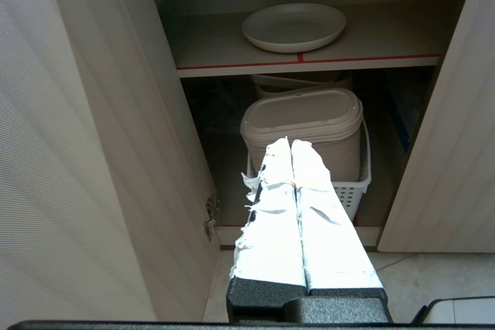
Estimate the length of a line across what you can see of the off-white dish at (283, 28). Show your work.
Actual size ≈ 19.4 cm
Edges: (243, 32), (345, 23)
Apparent size = √((345 - 243)² + (32 - 23)²) = 102 px
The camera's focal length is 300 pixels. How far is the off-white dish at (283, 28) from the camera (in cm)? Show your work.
Distance = focal length · actual size / apparent size = 300 · 19.4 / 102 = 57.1 cm
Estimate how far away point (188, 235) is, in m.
0.570
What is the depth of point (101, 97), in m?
0.332
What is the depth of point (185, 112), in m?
0.566
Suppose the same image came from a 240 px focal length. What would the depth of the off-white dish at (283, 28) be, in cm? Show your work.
Distance = focal length · actual size / apparent size = 240 · 19.4 / 102 = 45.6 cm
